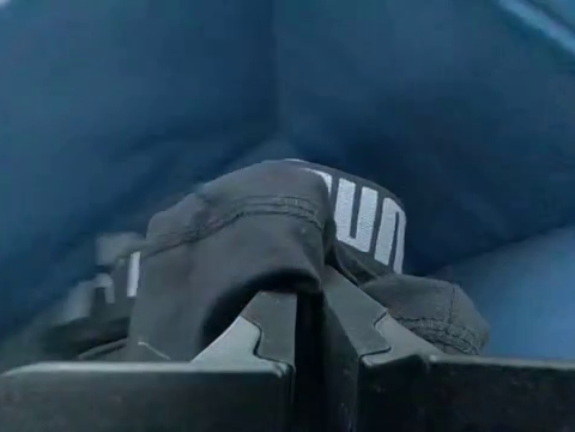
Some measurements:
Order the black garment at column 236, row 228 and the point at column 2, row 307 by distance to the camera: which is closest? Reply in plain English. The black garment at column 236, row 228.
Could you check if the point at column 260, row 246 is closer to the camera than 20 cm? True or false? True
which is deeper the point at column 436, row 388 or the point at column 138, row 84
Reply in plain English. Probably the point at column 138, row 84.
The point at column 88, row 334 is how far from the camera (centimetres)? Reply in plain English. Its depth is about 25.1 cm.
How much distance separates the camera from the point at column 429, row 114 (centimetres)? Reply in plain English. The point at column 429, row 114 sits about 24.3 cm away.
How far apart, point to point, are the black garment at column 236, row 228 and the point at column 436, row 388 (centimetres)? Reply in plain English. 7.4 cm or so.
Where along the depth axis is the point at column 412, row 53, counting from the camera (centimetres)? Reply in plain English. Looks like 22.4 cm.
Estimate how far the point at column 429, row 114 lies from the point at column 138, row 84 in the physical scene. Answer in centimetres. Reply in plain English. About 19.0 cm apart.
